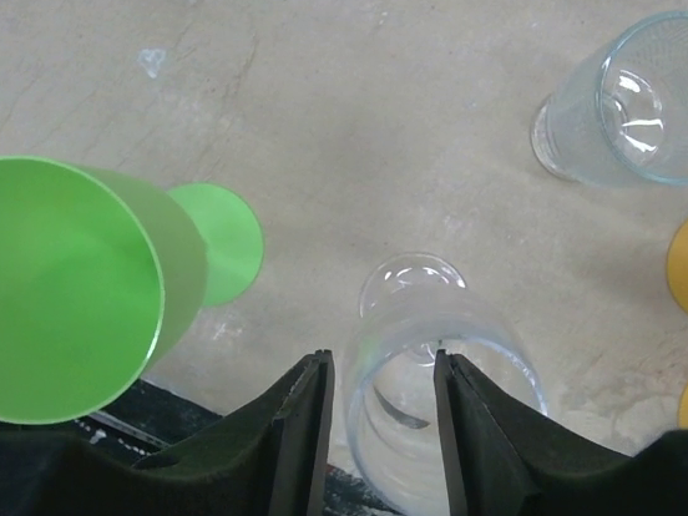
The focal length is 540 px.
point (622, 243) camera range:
13 inches
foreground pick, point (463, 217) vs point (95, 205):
Point (95, 205)
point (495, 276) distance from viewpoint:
13 inches
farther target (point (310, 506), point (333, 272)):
Point (333, 272)
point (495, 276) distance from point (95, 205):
9 inches
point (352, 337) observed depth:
13 inches
